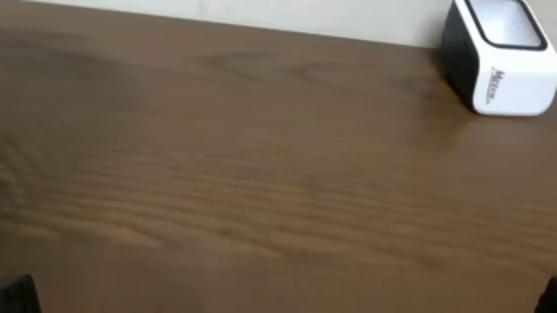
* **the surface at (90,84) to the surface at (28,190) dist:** 14.0 centimeters
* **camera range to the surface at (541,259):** 34.9 centimeters
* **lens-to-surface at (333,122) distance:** 45.0 centimeters
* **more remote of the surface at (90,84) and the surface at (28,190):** the surface at (90,84)
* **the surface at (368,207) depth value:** 36.7 centimeters
